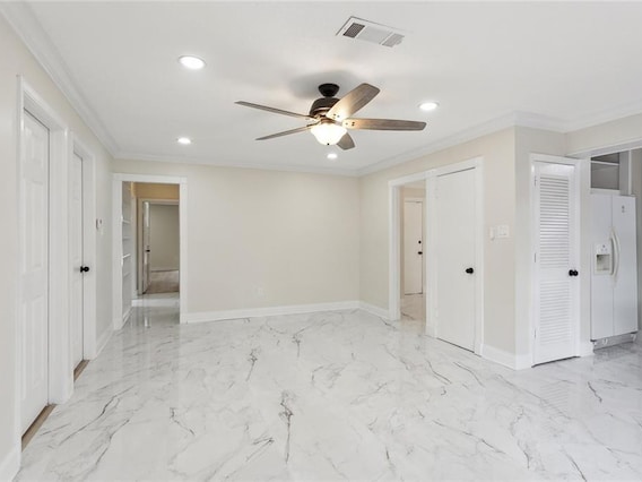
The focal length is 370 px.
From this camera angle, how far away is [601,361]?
11.9 feet

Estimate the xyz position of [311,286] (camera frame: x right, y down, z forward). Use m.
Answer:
(-0.15, 0.75, 6.04)

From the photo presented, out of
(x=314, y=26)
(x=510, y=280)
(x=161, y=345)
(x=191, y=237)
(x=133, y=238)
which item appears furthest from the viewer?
(x=133, y=238)

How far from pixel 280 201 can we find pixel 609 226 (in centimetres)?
432

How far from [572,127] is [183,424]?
4.29 metres

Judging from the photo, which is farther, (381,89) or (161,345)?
(161,345)

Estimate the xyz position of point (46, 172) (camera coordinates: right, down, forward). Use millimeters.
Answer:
(-1957, -489, 2689)

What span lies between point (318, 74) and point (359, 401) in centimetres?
243

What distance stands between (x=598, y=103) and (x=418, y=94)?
62.8 inches

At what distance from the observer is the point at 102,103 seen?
3.24 metres

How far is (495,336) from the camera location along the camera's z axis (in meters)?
3.64

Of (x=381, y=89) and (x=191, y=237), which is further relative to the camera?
(x=191, y=237)

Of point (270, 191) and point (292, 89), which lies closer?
point (292, 89)

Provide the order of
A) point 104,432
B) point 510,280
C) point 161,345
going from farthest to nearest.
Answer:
point 161,345, point 510,280, point 104,432

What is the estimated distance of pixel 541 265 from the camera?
3.57m

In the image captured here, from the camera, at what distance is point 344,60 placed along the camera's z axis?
239cm

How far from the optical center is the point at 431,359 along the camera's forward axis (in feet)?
12.2

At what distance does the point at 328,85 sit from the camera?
273 centimetres

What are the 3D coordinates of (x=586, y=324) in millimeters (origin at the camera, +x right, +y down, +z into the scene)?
(2833, 887, 3830)

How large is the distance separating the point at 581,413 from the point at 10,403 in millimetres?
3492

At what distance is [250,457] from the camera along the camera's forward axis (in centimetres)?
209

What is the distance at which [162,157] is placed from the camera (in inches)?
206

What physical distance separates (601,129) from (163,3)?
3735mm
